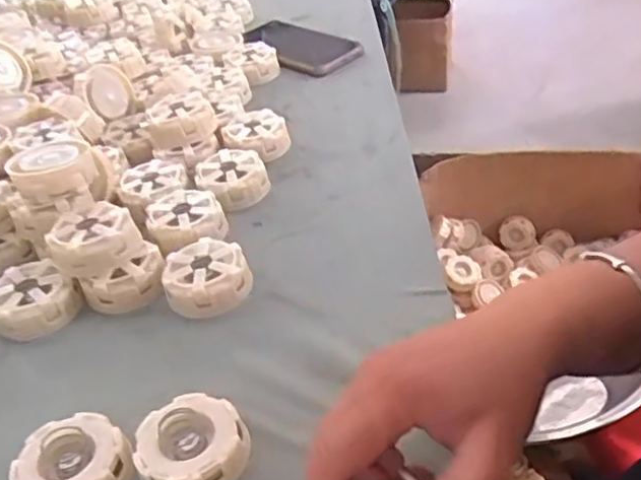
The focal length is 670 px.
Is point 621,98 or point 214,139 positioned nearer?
point 214,139

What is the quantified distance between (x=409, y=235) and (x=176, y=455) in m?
0.238

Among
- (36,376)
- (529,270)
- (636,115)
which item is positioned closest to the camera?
(36,376)

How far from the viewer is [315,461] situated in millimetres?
284

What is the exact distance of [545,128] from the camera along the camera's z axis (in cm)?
187.7

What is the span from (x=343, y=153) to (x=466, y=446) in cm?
39.3

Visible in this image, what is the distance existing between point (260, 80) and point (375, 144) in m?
0.189

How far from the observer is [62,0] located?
2.876 ft

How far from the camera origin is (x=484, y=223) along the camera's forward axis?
46.49 inches

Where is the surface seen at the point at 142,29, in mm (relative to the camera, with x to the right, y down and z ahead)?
(-214, -254, 842)

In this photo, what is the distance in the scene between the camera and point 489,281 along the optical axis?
1105 mm

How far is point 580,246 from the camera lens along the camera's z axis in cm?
116.9

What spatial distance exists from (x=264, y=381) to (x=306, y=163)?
0.263 metres

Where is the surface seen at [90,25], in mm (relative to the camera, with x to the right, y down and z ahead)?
(-283, -265, 864)

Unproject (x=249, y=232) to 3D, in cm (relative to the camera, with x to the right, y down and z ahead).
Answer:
(-5.7, -0.5, 54.7)

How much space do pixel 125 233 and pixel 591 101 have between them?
5.680 ft

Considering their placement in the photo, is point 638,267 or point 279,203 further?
point 279,203

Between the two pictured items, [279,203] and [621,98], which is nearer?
[279,203]

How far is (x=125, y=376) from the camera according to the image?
0.431m

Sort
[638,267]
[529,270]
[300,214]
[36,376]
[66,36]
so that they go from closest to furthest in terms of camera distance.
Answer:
1. [638,267]
2. [36,376]
3. [300,214]
4. [66,36]
5. [529,270]

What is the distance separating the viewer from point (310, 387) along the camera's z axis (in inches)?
16.20

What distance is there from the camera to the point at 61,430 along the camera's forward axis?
1.258 feet

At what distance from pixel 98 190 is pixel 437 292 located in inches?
11.38
